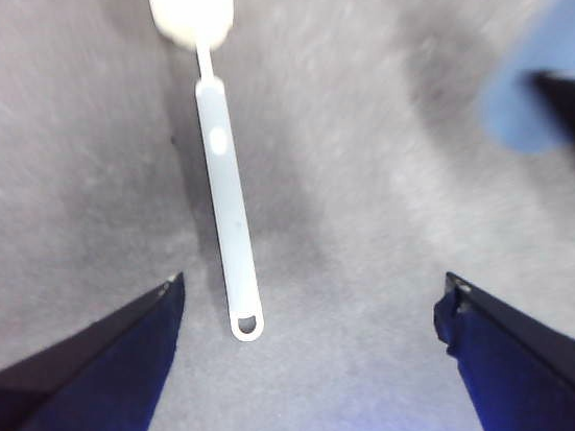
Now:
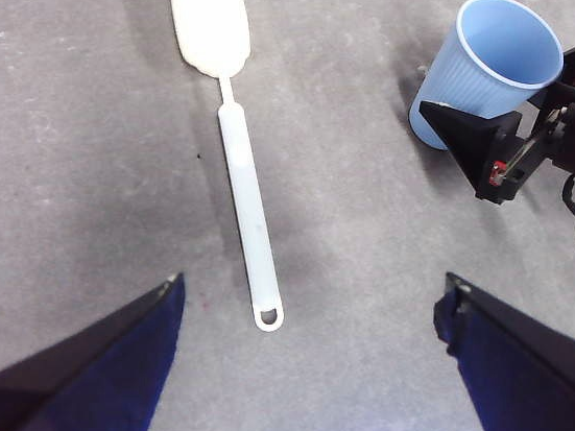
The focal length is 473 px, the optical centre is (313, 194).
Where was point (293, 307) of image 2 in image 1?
[275, 313]
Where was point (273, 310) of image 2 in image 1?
[252, 317]
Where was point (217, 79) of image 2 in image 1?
[195, 52]
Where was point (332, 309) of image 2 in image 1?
[317, 315]
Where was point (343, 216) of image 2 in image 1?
[334, 211]
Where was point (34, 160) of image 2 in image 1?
out of view
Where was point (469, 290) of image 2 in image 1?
on the gripper
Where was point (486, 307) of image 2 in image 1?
on the gripper
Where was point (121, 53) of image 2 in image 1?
[85, 18]
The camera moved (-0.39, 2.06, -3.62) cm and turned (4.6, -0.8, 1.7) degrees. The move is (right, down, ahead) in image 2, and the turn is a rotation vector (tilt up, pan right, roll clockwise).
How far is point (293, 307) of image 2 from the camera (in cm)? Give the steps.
In image 1: (275, 313)
Lens distortion: small
Without the rotation = (275, 313) rotated by (-4.6, 0.8, -1.7) degrees = (285, 355)
Disparity in y = 355 - 307 = 48 px
Pixels from centre = 355 - 194 = 161 px
Depth = (focal length * move down - pixels from centre * move ahead) / disparity = (473 * 2.06 - 161 * (-3.62)) / 48 = (974.38 - (-582.82)) / 48 = 1557.2 / 48 = 32.4 cm
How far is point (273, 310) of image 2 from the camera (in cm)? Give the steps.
In image 1: (252, 317)
Lens distortion: small
Without the rotation = (252, 317) rotated by (-4.6, 0.8, -1.7) degrees = (262, 360)
Disparity in y = 360 - 310 = 50 px
Pixels from centre = 360 - 194 = 166 px
Depth = (focal length * move down - pixels from centre * move ahead) / disparity = (473 * 2.06 - 166 * (-3.62)) / 50 = (974.38 - (-600.92)) / 50 = 1575.3 / 50 = 31.5 cm
